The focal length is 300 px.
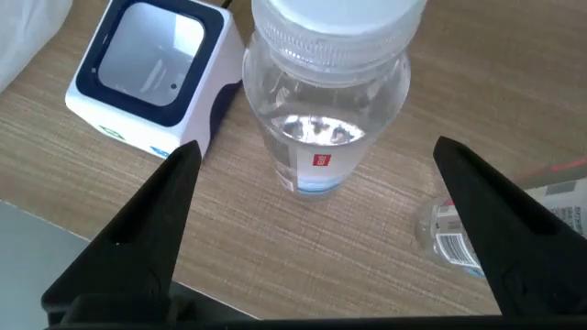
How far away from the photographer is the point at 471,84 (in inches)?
10.47

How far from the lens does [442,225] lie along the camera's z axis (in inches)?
8.01

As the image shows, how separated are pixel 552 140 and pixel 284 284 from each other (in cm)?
25.5

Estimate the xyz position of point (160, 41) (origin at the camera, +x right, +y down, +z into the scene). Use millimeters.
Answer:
(-89, -84, 204)

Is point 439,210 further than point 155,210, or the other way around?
point 439,210

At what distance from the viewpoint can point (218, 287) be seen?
0.233 metres

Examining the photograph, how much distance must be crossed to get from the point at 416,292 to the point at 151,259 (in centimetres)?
21.5

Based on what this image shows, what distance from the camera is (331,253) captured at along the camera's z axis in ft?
0.776

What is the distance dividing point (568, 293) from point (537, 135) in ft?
0.821

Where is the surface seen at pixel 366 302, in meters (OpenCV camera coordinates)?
(0.057, 0.105, 0.229)

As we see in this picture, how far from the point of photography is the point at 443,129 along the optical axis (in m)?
0.257

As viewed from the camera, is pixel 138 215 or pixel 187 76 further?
pixel 187 76

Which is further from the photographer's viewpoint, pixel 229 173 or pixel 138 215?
pixel 229 173

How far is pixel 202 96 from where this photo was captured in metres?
0.199

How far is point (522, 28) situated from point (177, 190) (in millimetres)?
340

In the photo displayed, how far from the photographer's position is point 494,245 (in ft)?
0.281

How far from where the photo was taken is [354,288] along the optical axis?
23.1 centimetres
